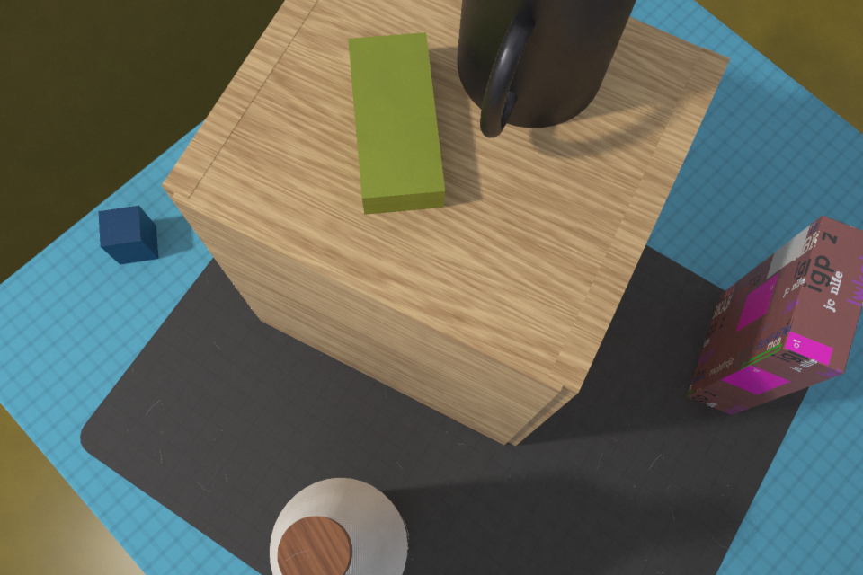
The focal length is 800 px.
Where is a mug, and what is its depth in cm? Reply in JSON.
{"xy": [547, 61], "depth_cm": 37.8}
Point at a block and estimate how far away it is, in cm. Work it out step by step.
Position in the image: (128, 234)
Opposite edges: (100, 239), (156, 231)
Apparent size = sqrt((156 - 100)^2 + (239 - 231)^2) = 57 px
True size ≈ 4.7 cm
Depth = focal length * true size / apparent size = 800 * 4.7 / 57 = 66.0 cm
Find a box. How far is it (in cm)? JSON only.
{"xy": [785, 321], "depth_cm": 50.1}
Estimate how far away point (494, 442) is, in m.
0.644
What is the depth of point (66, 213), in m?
1.027
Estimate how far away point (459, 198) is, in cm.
42.7
